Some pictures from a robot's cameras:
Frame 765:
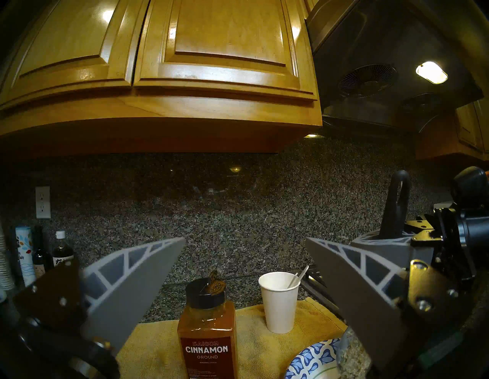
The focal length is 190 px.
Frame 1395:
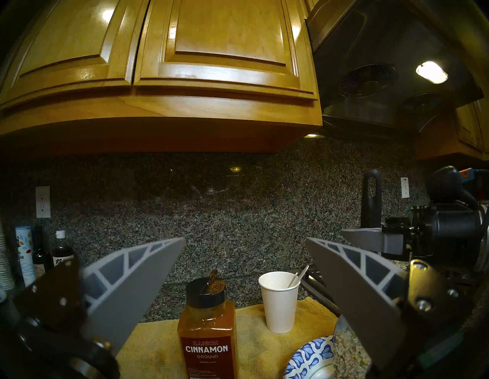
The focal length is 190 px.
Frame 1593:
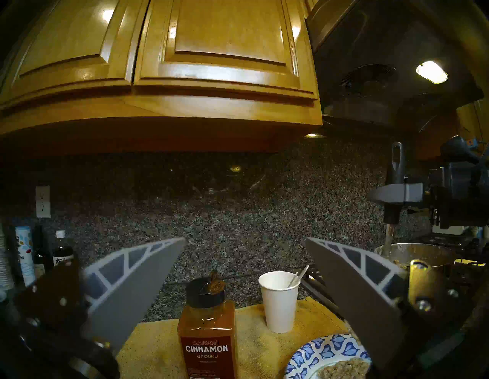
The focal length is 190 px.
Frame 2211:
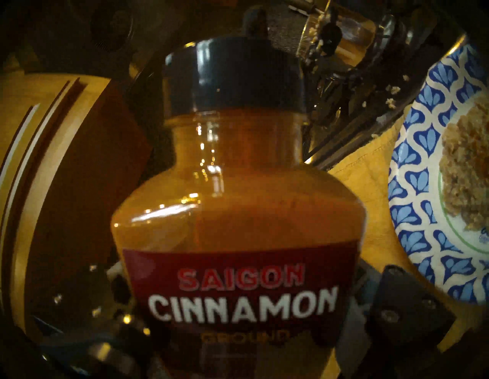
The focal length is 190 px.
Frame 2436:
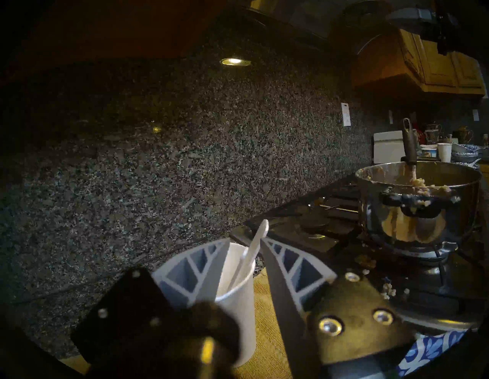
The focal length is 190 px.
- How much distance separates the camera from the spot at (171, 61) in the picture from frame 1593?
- Approximately 35.1 cm
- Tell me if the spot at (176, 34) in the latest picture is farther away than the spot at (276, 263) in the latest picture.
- Yes
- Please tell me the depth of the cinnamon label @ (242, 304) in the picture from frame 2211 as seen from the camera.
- Approximately 5.3 cm
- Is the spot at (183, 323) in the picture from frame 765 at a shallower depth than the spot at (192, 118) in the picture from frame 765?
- Yes
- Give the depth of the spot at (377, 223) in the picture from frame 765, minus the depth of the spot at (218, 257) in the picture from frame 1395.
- 18.4 cm
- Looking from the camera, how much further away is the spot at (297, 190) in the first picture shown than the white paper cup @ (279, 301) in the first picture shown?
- Approximately 38.9 cm
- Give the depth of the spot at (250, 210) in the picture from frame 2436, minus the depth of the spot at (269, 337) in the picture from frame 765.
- 22.2 cm
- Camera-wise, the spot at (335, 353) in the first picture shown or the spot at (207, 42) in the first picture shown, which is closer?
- The spot at (335, 353) in the first picture shown
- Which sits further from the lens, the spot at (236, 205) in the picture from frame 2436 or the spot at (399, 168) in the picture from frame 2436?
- The spot at (236, 205) in the picture from frame 2436
